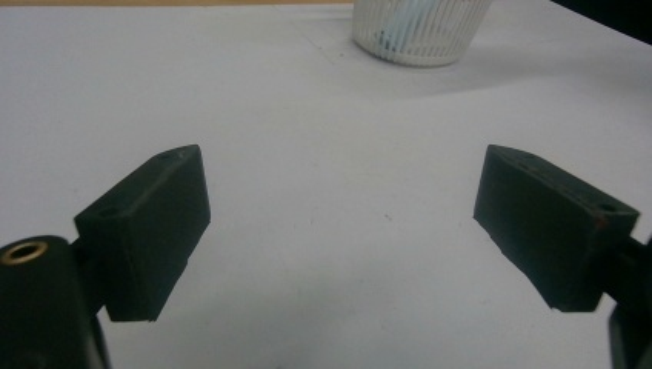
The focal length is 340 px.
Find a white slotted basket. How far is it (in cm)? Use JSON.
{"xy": [419, 29], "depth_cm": 29.9}
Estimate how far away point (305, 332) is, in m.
0.136
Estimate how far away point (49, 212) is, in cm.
15.7
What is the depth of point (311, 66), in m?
0.301
